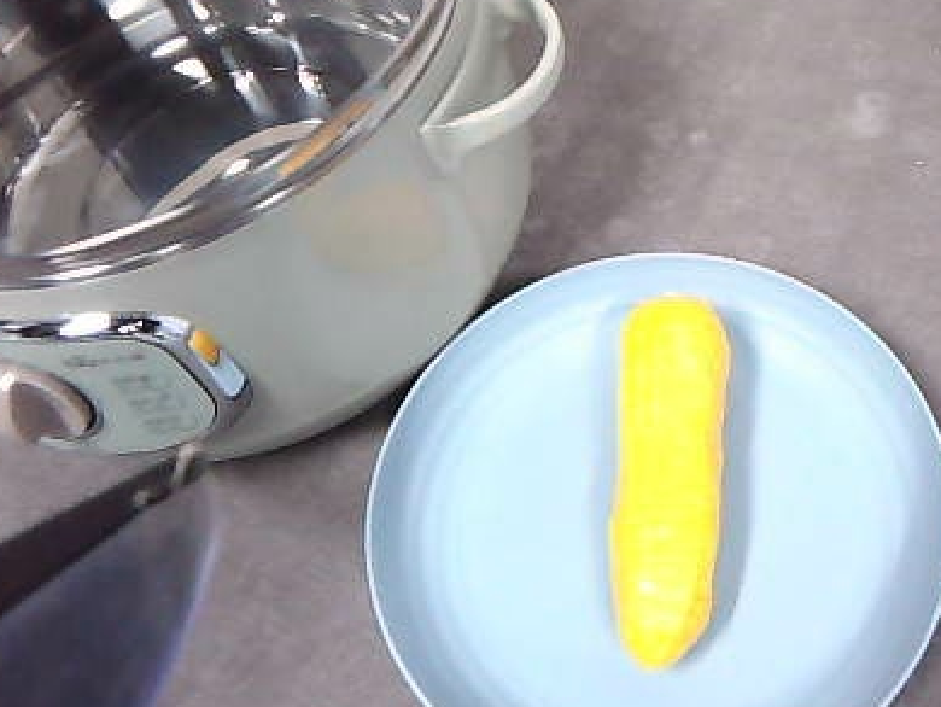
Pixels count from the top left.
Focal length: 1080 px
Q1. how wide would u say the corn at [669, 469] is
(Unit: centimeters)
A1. 3.5 cm or so.

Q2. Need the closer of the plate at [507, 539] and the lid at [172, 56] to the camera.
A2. The plate.

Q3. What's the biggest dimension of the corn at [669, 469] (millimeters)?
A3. 128 mm end to end.

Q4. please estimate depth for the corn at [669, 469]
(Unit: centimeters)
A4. 36.0 cm or so.

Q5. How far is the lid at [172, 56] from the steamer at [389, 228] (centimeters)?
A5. Straight line: 17.6 cm.

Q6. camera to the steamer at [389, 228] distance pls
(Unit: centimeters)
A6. The depth is 36.0 cm.

